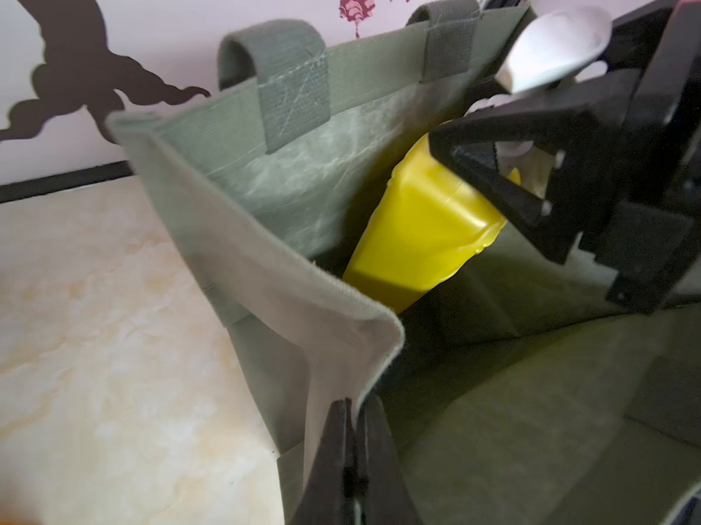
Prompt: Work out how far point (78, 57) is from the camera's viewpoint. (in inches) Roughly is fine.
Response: 11in

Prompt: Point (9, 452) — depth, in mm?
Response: 247mm

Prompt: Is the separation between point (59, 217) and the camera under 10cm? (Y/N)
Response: N

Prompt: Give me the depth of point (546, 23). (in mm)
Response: 102mm

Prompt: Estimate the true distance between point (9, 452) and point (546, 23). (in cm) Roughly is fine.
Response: 44cm

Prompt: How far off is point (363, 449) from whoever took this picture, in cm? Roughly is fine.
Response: 7cm

